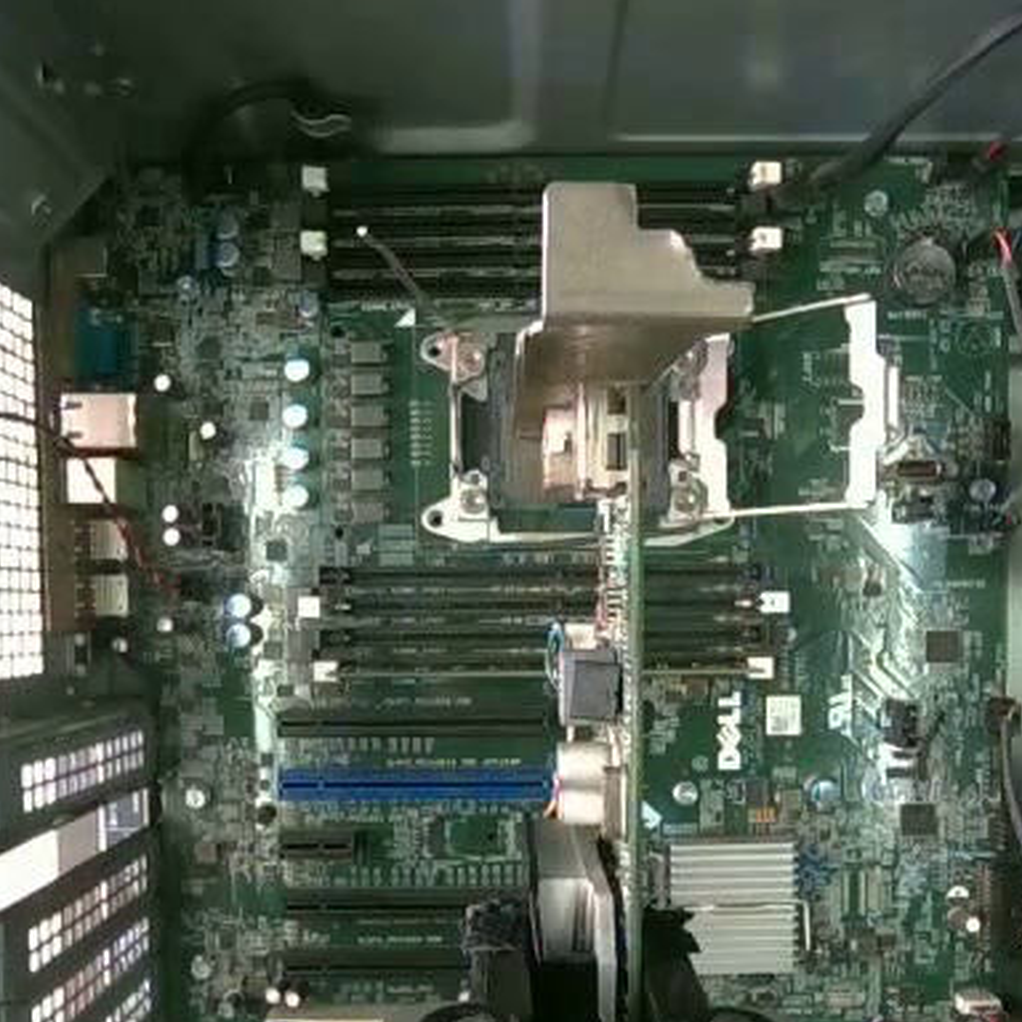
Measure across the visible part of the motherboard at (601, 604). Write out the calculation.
True size ≈ 30.1 cm
Opposite edges: (85, 602), (1001, 606)
Size in pixels = sqrt((1001 - 85)^2 + (606 - 602)^2) = 916 px
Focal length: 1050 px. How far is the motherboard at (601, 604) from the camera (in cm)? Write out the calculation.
Distance = focal length * true size / size in pixels = 1050 * 30.1 / 916 = 34.5 cm
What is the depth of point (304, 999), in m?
0.35
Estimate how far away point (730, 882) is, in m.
0.35
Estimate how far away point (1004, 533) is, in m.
0.35
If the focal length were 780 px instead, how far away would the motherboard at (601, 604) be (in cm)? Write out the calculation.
Distance = focal length * true size / size in pixels = 780 * 30.1 / 916 = 25.6 cm
